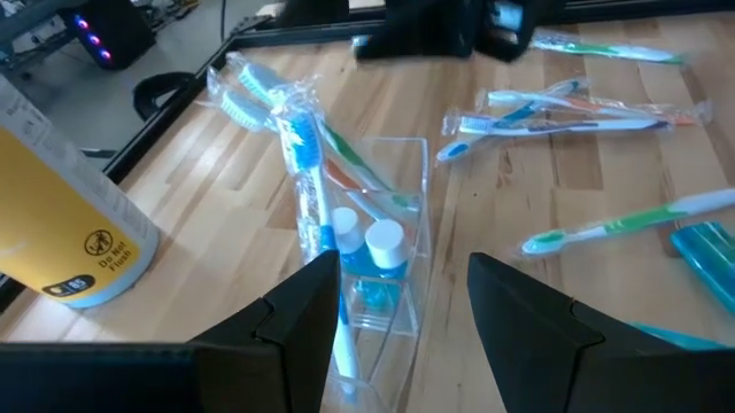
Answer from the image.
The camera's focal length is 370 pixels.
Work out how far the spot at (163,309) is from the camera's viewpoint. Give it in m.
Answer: 0.325 metres, roughly.
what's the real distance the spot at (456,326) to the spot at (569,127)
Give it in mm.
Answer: Roughly 227 millimetres in a straight line.
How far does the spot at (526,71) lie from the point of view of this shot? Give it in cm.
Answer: Depth: 44.5 centimetres.
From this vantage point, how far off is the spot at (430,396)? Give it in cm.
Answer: It's roughly 23.8 centimetres from the lens.
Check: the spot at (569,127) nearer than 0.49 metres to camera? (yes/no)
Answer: Yes
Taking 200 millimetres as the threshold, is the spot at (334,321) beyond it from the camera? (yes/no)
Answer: No
